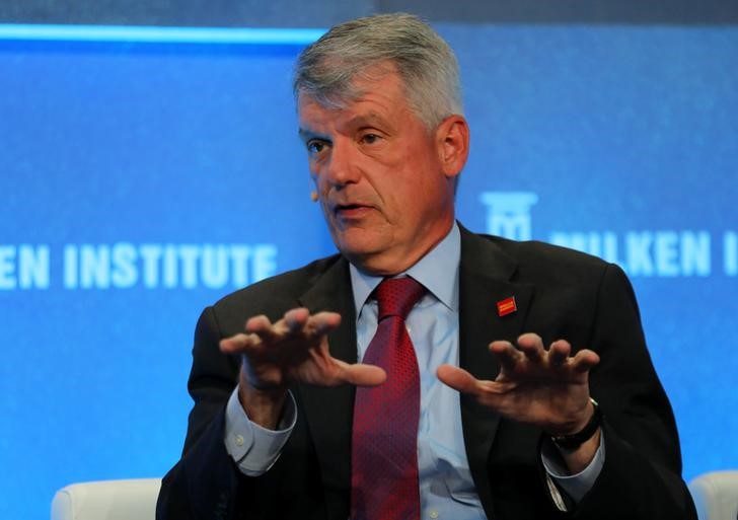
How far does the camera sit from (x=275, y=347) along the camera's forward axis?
3150 millimetres

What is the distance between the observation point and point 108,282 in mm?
6637

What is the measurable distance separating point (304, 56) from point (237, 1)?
8.03ft

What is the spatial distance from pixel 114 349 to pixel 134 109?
2.47 feet

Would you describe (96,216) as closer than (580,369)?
No

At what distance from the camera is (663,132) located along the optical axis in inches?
275

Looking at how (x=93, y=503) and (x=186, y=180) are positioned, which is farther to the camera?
(x=186, y=180)

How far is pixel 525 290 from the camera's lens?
430 centimetres

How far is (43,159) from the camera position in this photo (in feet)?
22.0

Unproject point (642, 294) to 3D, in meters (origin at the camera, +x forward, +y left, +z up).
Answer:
(6.84, -0.86, -0.11)

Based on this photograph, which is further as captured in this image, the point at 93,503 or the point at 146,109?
the point at 146,109

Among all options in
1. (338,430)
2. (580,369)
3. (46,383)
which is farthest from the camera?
(46,383)

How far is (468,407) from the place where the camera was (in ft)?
13.2

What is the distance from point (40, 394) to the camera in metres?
6.57

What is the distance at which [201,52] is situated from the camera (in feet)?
22.6

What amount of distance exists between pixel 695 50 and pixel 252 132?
147 cm

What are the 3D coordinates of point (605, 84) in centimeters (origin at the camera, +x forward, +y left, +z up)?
(700, -76, 56)

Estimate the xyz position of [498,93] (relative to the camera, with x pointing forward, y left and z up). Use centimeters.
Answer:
(693, -41, 53)

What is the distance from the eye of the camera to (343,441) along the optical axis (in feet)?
13.1

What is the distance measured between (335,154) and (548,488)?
3.20 feet

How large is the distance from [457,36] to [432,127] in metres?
2.54

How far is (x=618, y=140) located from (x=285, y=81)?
1.08 meters

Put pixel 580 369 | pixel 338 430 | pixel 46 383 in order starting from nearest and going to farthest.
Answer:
pixel 580 369 < pixel 338 430 < pixel 46 383
